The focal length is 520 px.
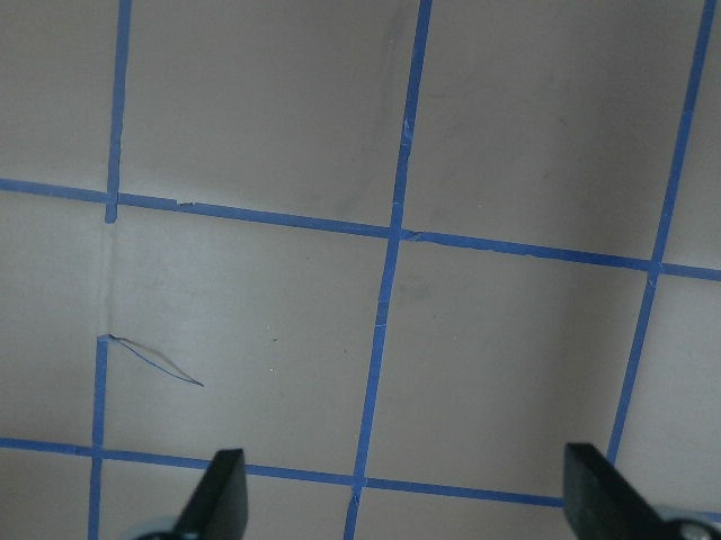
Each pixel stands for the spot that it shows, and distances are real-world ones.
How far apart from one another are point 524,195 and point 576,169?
1.96 inches

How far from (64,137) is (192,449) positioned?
0.984 ft

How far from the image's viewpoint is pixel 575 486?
138mm

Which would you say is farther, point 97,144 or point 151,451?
point 151,451

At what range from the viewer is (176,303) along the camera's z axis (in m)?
0.469

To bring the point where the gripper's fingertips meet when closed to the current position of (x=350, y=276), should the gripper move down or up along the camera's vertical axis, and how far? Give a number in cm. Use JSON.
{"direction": "up", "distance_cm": 5.2}

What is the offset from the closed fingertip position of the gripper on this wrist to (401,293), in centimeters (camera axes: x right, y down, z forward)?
(2.3, -3.7, 31.2)

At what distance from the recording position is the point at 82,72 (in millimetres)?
434

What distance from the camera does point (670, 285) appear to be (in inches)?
18.80

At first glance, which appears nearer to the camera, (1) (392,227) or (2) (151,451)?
(1) (392,227)

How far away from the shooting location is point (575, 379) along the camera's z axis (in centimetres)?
49.0

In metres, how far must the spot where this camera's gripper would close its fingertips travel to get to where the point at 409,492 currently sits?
0.381

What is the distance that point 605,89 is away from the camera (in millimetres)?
447

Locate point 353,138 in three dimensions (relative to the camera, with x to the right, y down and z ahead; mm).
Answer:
(-8, -112, 448)

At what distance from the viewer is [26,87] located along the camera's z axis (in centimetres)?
43.5

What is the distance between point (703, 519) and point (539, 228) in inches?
13.45

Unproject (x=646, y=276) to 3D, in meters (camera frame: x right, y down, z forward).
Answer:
(0.257, 0.006, 0.475)

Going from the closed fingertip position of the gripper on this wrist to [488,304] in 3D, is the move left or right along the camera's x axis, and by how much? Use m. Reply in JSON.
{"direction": "right", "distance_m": 0.102}

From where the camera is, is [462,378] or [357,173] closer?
[357,173]

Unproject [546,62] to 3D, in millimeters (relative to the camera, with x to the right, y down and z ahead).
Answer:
(155, -176, 442)

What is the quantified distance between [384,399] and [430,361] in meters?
0.056

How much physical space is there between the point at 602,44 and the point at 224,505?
0.465 m

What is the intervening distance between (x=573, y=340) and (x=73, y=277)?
455mm

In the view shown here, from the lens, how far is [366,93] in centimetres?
44.3

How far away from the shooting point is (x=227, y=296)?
469 millimetres
